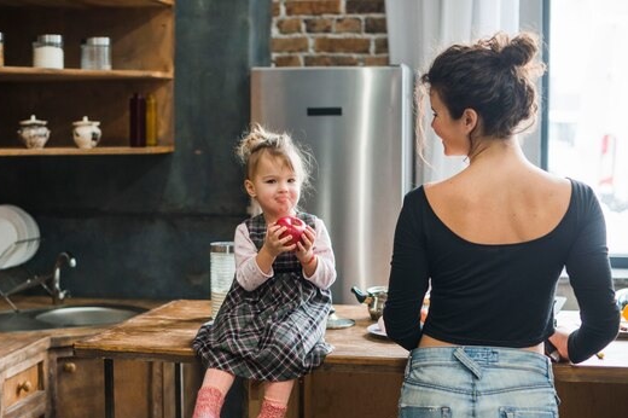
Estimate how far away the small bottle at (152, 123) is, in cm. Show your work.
Edge pixels: (151, 93), (151, 146)
True size ≈ 20.8 cm
Size in the image = 146 - 93 = 53 px
Focal length ≈ 1020 px
Distance = focal length * true size / size in the image = 1020 * 20.8 / 53 = 400.3 cm
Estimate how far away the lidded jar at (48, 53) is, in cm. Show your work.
Edge pixels: (48, 33), (48, 68)
True size ≈ 12.8 cm
Size in the image = 68 - 33 = 35 px
Distance = focal length * true size / size in the image = 1020 * 12.8 / 35 = 373.0 cm
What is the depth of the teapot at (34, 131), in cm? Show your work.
Edge pixels: (33, 114), (33, 148)
True size ≈ 12.5 cm
Size in the image = 148 - 114 = 34 px
Distance = focal length * true size / size in the image = 1020 * 12.5 / 34 = 375.0 cm
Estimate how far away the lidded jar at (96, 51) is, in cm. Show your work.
Edge pixels: (96, 36), (96, 70)
True size ≈ 12.6 cm
Size in the image = 70 - 36 = 34 px
Distance = focal length * true size / size in the image = 1020 * 12.6 / 34 = 378.0 cm
